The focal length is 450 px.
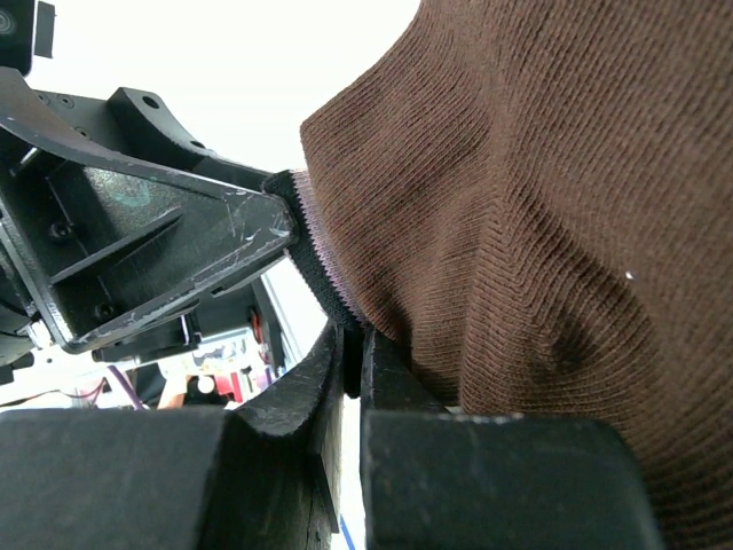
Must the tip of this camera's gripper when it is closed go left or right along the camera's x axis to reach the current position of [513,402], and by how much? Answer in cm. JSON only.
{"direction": "right", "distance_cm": 3.0}

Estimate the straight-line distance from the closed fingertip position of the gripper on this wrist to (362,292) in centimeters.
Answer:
2.9

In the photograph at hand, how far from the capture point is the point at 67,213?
0.154 m

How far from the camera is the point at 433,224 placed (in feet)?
0.325

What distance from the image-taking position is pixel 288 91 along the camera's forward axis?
0.200m

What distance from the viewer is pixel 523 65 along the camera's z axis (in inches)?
2.44

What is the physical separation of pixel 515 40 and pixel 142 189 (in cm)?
12.4

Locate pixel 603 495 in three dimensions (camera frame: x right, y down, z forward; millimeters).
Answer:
(15, 15, 30)

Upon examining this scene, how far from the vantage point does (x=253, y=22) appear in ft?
0.729

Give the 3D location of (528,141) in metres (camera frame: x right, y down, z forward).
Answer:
(0.022, -0.019, 0.065)

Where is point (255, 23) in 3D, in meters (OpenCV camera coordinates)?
(-0.059, -0.123, 0.220)

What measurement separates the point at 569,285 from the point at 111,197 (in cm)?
14.5

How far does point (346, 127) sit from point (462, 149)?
0.031 metres

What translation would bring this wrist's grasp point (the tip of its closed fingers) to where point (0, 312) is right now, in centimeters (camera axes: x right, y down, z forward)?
(-14.4, -0.3, 2.8)

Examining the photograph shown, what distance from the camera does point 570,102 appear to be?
57 mm

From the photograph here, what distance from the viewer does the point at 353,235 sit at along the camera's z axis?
0.377ft

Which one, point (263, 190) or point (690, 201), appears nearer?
point (690, 201)

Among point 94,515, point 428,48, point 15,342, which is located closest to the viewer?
point 94,515

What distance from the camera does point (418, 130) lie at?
9.2 cm

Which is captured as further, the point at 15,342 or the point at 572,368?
the point at 15,342

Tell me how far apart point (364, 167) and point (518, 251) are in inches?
1.85

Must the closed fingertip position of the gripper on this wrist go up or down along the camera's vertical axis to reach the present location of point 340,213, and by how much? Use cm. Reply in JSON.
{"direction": "up", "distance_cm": 3.3}

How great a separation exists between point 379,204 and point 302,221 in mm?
37

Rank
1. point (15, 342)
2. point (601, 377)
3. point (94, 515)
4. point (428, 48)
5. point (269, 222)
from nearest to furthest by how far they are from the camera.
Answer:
point (94, 515), point (601, 377), point (428, 48), point (269, 222), point (15, 342)

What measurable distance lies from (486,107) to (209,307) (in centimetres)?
41.3

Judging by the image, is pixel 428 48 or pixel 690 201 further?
pixel 428 48

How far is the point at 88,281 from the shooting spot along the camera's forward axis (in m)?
0.152
